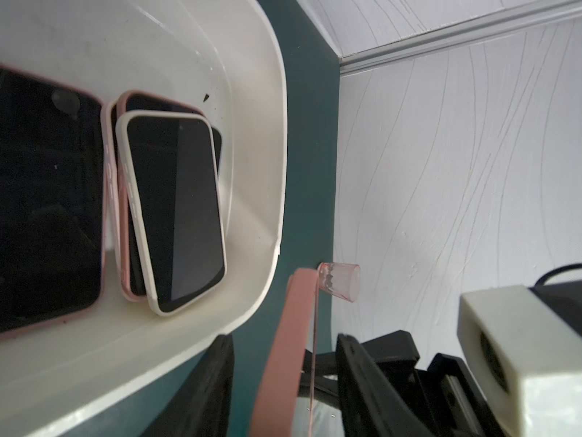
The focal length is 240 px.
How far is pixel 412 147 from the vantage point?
1.782ft

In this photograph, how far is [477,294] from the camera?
113 mm

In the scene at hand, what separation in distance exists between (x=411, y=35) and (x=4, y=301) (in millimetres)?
679

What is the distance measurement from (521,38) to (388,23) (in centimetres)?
23.4

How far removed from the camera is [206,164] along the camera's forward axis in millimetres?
234

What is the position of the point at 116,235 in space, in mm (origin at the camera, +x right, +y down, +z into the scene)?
(-135, 12, 187)

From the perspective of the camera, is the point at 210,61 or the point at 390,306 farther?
the point at 390,306

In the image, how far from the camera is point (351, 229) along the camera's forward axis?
623 millimetres

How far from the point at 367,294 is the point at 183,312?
1.674ft

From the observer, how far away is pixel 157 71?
214 millimetres

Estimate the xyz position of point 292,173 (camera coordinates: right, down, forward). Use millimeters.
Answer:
(1, -74, 424)

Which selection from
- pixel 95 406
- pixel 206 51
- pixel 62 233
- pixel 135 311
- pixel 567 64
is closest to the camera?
pixel 95 406

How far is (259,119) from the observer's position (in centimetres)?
26.1

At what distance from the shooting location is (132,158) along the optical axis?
177 millimetres

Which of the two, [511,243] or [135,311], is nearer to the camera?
[135,311]

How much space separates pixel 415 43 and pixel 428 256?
42.4 centimetres

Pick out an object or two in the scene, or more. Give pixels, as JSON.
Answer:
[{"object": "small pink glass", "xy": [339, 282]}]

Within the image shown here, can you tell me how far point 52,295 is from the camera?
160mm
